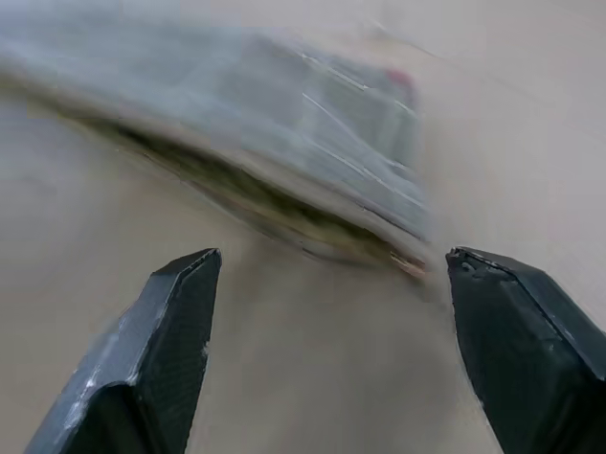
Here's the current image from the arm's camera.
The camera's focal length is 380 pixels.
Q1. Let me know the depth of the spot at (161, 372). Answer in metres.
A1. 0.062 m

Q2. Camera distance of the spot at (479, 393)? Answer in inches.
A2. 3.2 in

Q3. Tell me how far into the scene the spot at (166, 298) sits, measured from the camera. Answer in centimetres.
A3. 6.9 cm

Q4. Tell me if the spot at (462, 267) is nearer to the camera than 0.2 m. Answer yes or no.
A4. Yes

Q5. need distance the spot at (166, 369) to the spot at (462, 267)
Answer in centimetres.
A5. 7.2 cm

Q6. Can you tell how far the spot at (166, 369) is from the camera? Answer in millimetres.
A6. 63 mm

